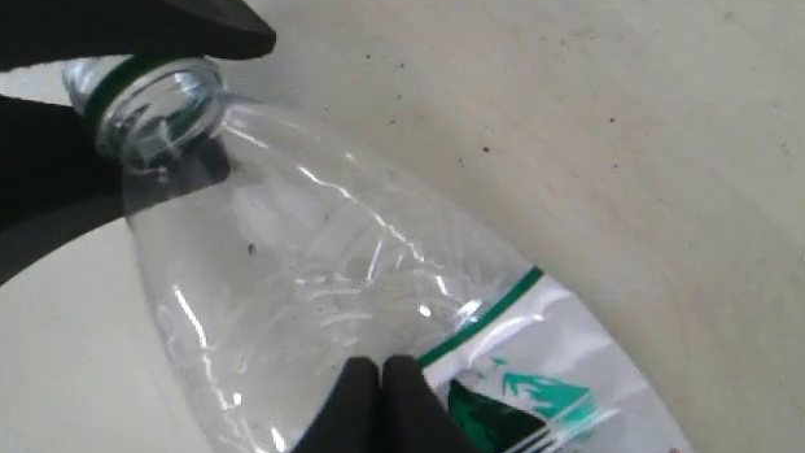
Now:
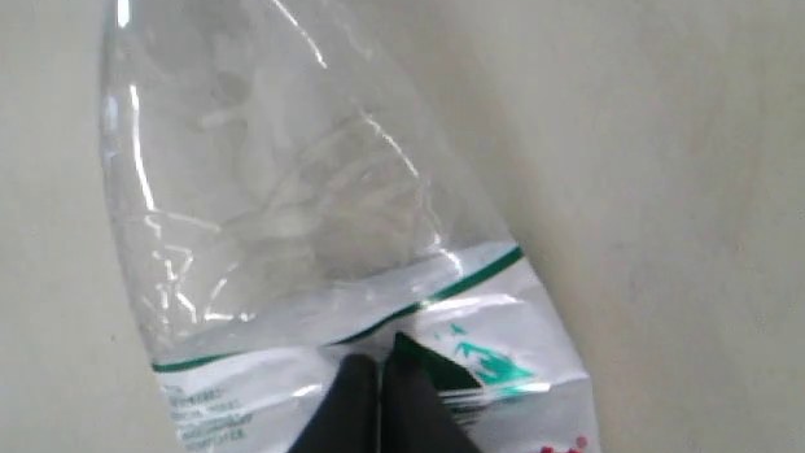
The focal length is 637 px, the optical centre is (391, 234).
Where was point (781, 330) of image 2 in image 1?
out of view
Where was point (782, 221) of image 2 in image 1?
out of view
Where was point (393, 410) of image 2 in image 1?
on the gripper
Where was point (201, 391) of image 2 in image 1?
out of view
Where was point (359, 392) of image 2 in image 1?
on the gripper
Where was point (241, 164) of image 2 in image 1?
out of view
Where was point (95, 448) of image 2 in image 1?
out of view
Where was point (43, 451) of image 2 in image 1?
out of view
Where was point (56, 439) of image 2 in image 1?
out of view
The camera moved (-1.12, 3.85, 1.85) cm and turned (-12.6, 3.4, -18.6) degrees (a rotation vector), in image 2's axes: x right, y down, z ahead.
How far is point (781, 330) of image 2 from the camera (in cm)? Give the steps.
Same point in image 1: out of view, so can't triangulate
Depth by eye ≈ 10.2 cm
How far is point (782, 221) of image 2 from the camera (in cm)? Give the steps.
Same point in image 1: out of view, so can't triangulate
Depth by eye ≈ 9.9 cm
